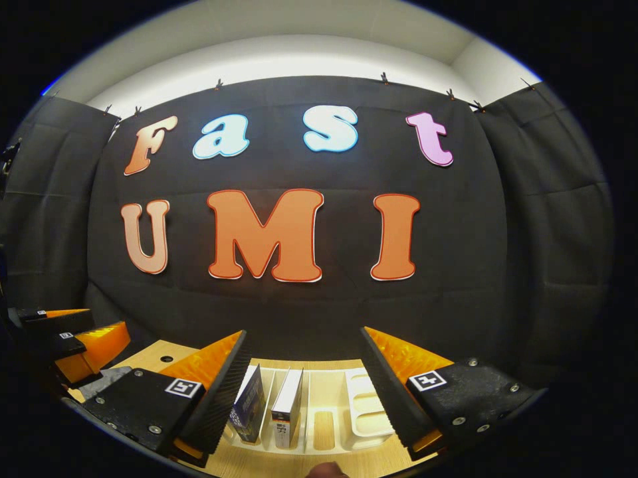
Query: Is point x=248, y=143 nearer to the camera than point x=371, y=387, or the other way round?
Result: Closer: point x=371, y=387
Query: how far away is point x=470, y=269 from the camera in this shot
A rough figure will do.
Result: Roughly 66 centimeters.
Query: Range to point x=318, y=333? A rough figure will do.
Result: Looks like 67 centimeters.
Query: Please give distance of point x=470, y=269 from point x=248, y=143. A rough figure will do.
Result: About 94 centimeters.
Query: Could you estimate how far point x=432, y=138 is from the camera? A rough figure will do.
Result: 63 centimeters or so.
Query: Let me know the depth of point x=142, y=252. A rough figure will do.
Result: Its depth is about 61 centimeters.
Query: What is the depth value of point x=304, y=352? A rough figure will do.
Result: 68 centimeters.
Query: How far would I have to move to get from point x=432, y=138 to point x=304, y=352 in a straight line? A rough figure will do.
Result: Around 102 centimeters.
